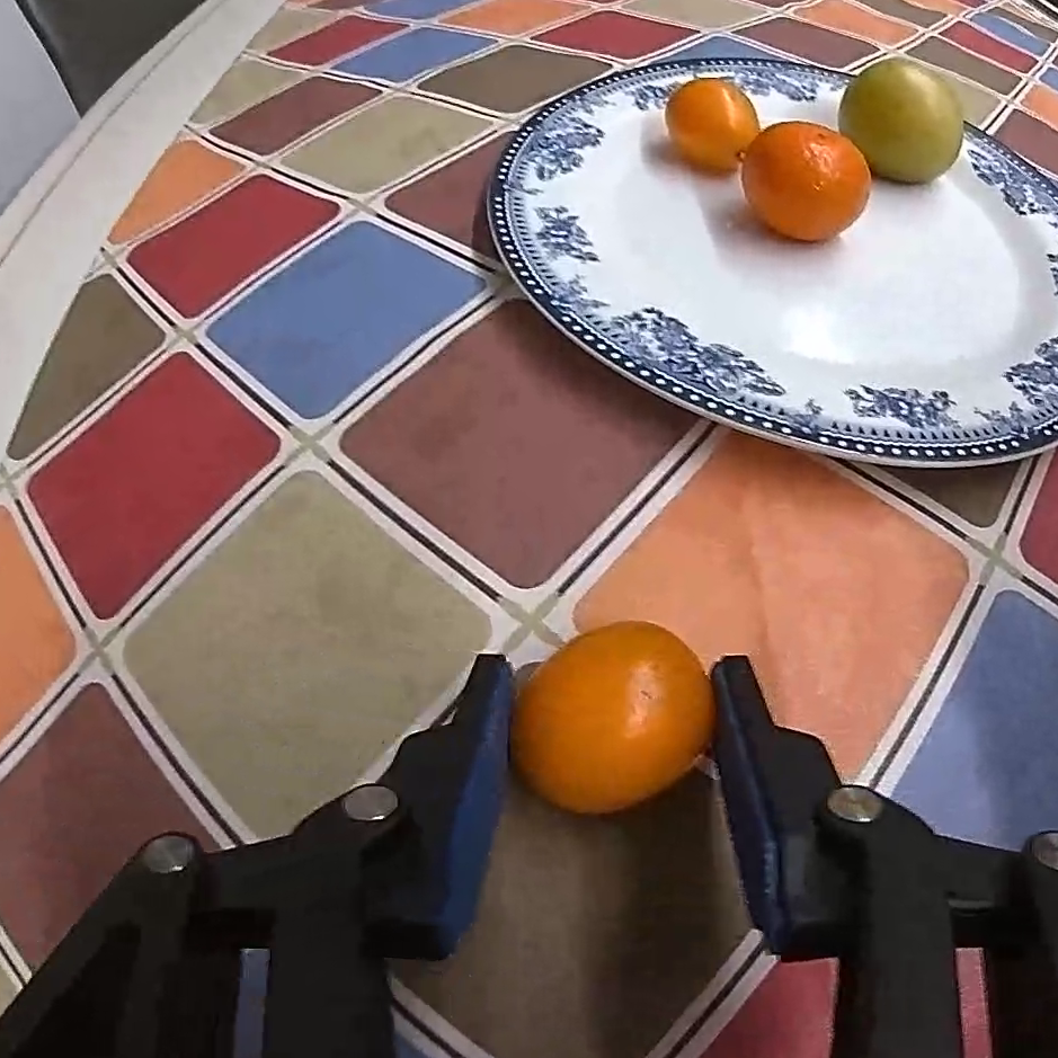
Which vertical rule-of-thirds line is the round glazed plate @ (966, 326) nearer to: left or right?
right
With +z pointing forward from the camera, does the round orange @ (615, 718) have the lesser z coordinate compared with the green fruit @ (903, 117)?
yes
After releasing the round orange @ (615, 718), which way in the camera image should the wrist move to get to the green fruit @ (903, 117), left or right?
right
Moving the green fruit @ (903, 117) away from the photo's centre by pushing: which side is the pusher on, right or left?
left
